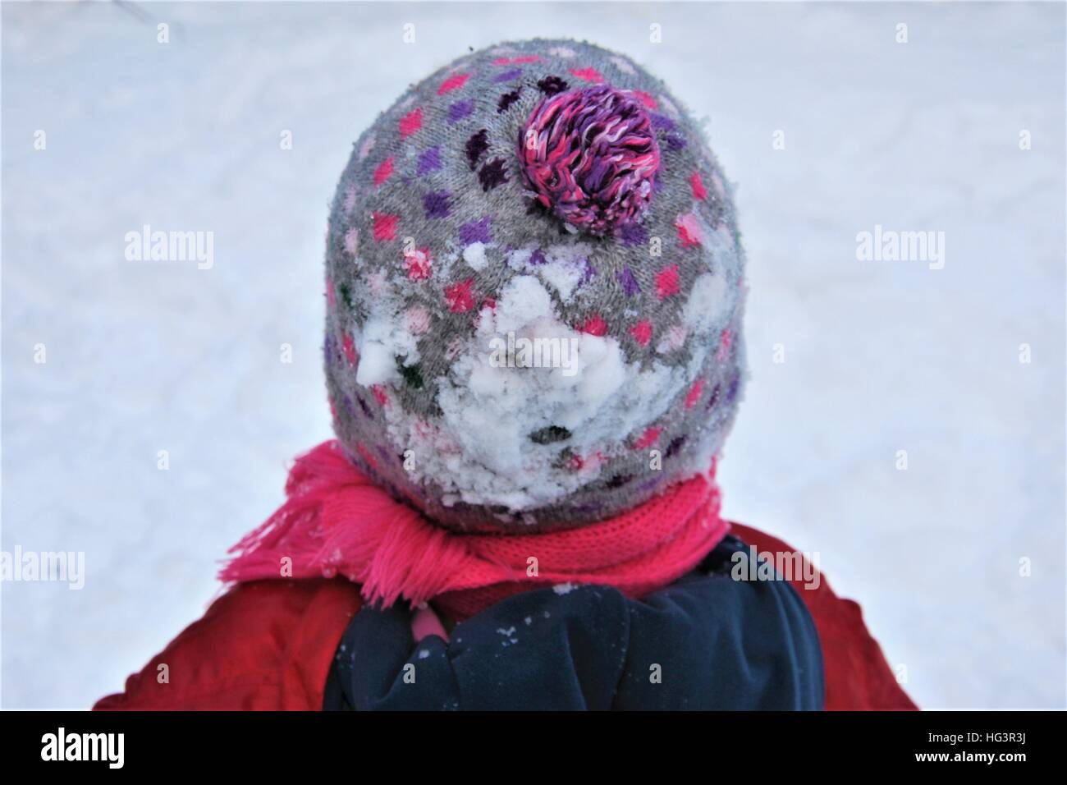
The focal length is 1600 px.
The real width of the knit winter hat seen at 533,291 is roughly 18.1 cm.
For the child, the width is 30.8 cm.
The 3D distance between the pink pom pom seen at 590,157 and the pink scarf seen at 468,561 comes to 21.0 cm.
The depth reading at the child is 70.9 cm.
